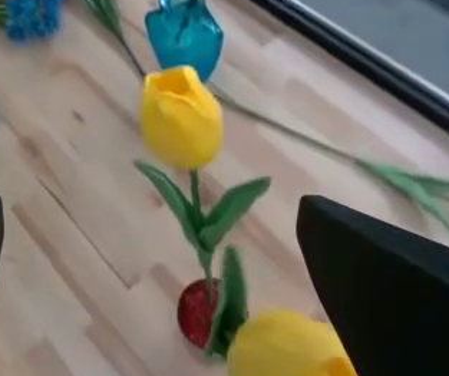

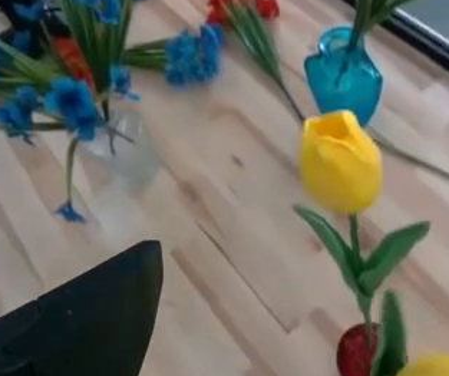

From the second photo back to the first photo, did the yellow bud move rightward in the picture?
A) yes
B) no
B)
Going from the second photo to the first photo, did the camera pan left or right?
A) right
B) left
A)
